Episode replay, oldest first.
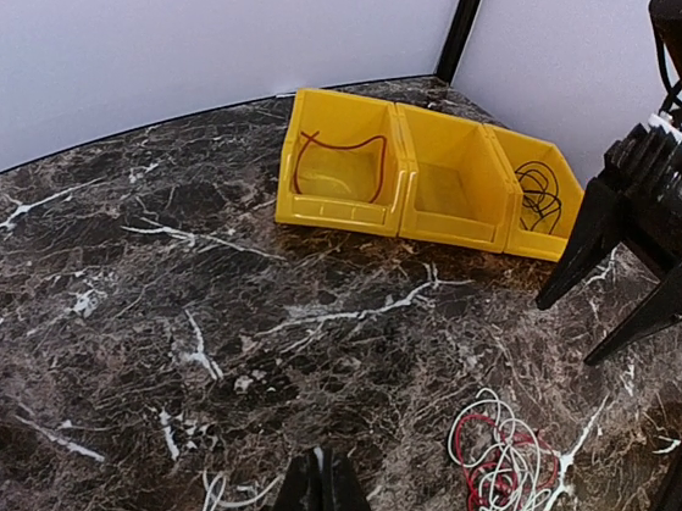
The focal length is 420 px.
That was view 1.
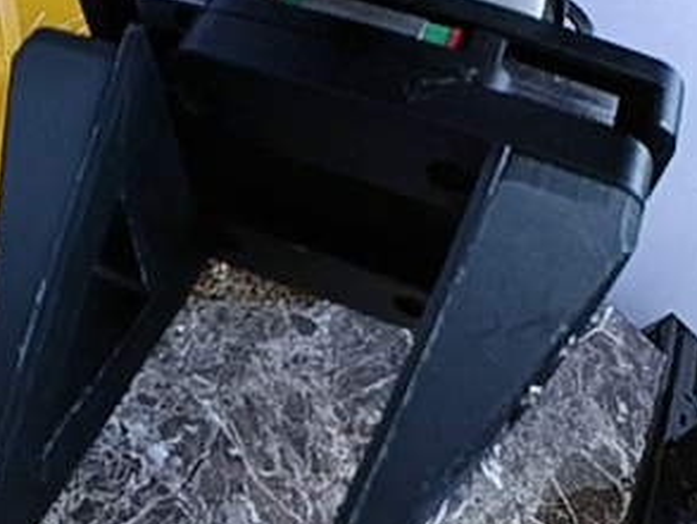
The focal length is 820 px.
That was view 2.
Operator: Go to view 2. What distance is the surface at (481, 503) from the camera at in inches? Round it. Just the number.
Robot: 17
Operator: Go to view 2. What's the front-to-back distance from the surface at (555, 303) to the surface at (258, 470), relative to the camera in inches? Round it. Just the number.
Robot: 11
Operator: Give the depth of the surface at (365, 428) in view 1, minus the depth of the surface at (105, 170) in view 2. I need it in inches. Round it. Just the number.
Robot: 7
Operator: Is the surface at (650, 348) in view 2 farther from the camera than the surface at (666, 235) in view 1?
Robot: yes
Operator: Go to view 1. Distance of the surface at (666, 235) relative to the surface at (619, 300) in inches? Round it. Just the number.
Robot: 14
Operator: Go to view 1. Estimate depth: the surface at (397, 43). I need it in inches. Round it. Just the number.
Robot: 28
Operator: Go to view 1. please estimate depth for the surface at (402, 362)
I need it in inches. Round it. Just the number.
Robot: 14
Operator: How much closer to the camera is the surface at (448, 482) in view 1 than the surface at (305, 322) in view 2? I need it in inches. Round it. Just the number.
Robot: 7
